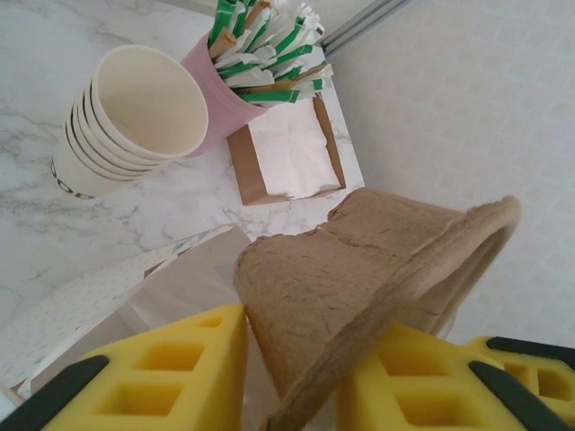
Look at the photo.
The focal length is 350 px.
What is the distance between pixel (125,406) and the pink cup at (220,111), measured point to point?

370 millimetres

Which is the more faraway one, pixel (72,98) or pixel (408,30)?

Pixel (408,30)

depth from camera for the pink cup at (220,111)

393 millimetres

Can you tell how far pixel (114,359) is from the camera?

64 millimetres

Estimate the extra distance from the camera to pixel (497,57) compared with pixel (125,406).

595 millimetres

